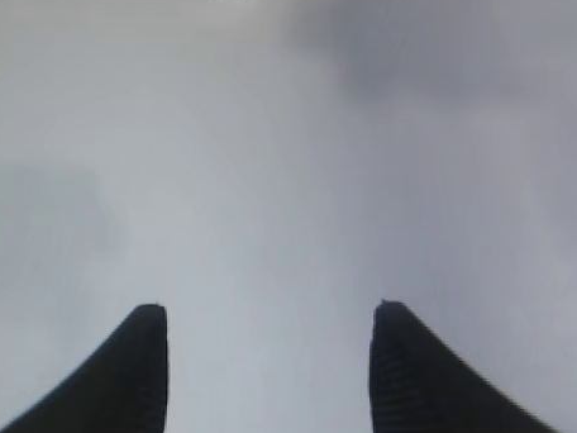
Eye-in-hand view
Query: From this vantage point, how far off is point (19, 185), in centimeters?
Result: Around 31.7 cm.
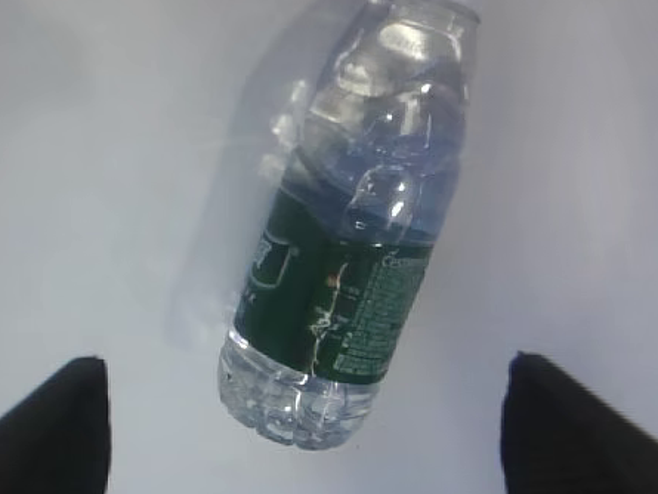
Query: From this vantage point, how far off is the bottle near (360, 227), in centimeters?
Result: Around 23.8 cm.
